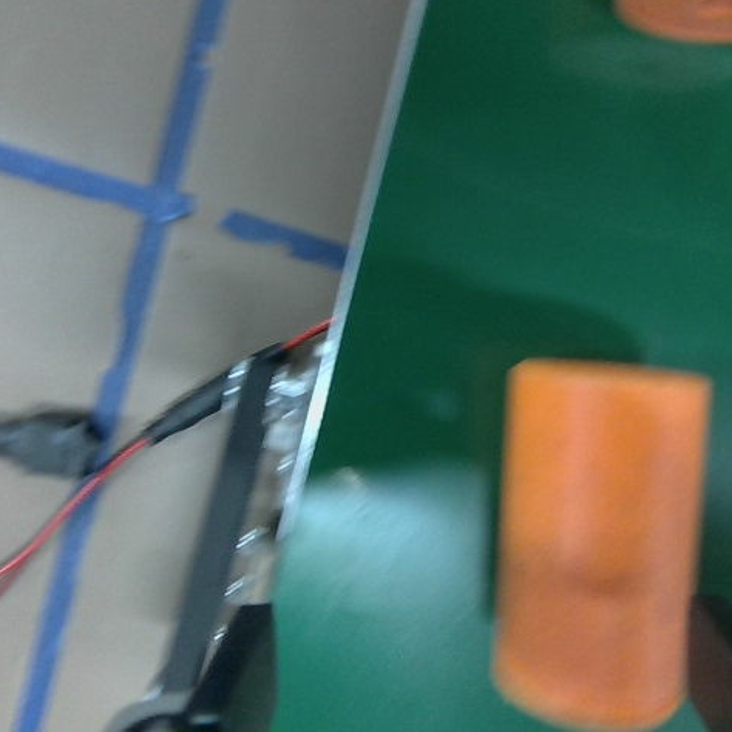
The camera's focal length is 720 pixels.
The orange cylinder near (606, 439): offset from the fingertips, in the hand frame (mm)?
=> Right by 32 millimeters, then up by 38 millimeters, then forward by 17 millimeters.
